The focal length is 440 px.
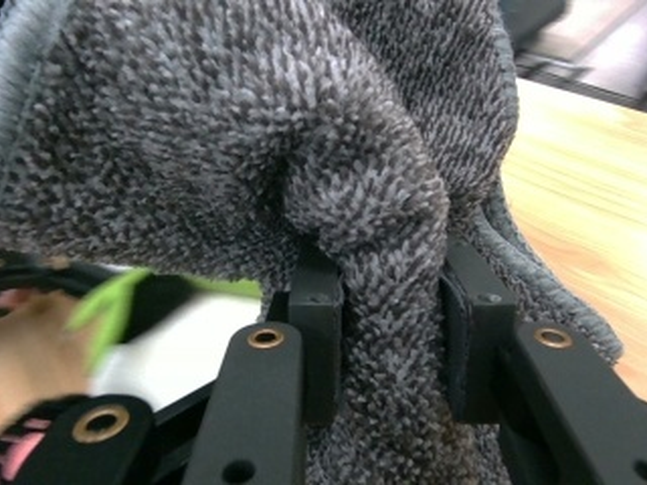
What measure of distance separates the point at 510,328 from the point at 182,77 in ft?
0.23

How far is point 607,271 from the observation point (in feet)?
0.91

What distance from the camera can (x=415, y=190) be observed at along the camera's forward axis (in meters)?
0.08

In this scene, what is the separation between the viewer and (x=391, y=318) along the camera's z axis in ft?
0.26

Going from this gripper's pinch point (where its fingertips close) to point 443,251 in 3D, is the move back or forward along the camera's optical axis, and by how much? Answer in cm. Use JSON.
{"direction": "back", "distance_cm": 2.8}

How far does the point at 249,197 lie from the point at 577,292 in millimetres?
258

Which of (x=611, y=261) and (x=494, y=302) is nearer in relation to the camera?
(x=494, y=302)

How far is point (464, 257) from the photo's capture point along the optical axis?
0.282 feet

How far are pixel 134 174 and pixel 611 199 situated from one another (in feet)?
1.13

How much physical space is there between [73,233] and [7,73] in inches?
1.07

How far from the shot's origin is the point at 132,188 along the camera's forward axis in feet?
0.27

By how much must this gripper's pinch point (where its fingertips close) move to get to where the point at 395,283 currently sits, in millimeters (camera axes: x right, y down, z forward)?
(-2, 1, -32)

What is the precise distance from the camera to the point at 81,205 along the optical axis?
8.0cm

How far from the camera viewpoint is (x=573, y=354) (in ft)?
0.21

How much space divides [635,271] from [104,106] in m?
0.32

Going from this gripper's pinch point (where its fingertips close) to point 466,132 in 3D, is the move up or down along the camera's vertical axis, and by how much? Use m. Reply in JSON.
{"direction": "up", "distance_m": 0.032}

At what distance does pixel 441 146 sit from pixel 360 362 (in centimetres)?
5.3

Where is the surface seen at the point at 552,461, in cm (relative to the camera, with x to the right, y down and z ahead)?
(3.1, 3.0, 5.8)

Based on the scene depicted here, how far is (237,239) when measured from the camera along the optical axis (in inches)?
3.75

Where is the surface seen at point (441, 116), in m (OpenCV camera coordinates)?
(0.027, -0.029, 0.099)

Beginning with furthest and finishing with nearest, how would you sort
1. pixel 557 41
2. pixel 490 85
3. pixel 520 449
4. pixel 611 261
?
pixel 557 41 → pixel 611 261 → pixel 490 85 → pixel 520 449

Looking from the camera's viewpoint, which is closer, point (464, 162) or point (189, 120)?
point (189, 120)

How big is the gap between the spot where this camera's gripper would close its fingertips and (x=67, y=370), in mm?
282

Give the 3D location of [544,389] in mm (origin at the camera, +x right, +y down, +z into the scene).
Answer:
(30, 20, 57)

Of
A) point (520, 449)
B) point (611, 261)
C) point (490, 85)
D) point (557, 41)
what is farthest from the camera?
point (557, 41)

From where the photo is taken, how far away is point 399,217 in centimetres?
8.0
